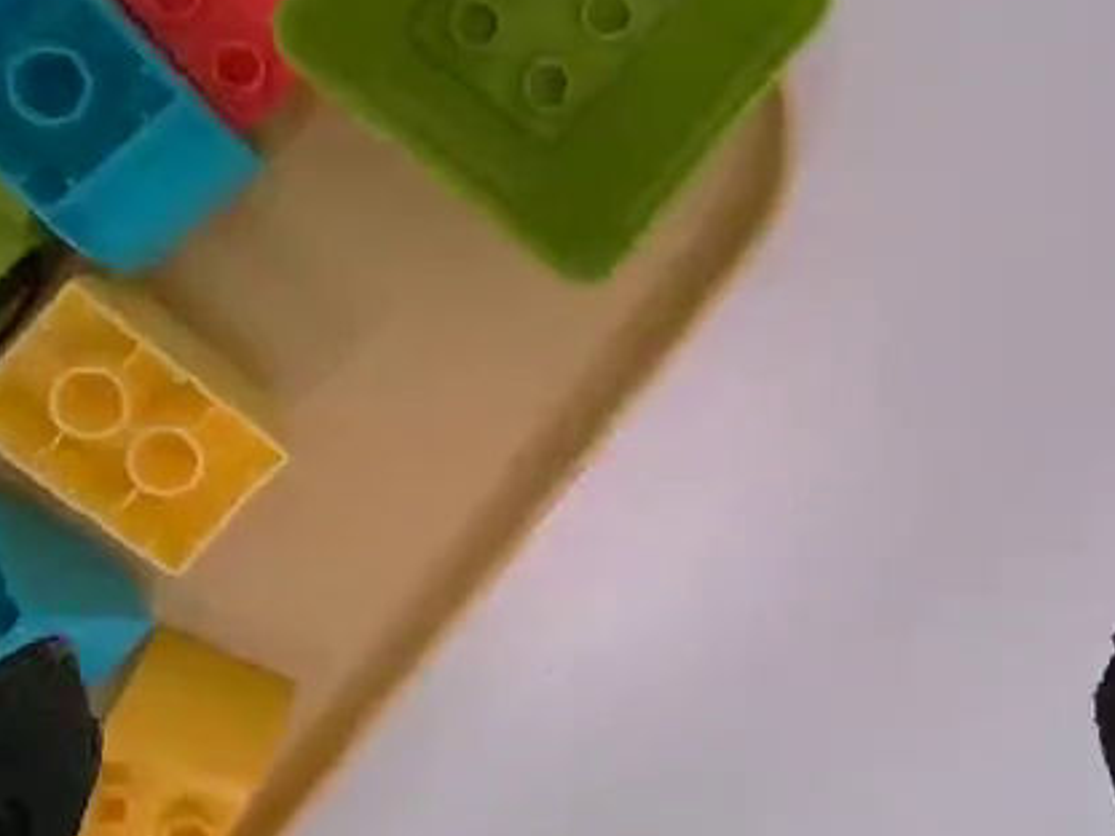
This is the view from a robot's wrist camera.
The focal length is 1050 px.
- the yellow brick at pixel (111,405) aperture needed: 4.7 cm.
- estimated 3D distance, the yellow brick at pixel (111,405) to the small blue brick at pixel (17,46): 6.3 cm.
